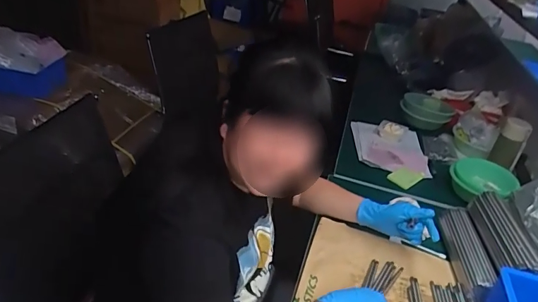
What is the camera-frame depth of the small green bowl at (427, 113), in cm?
151.4
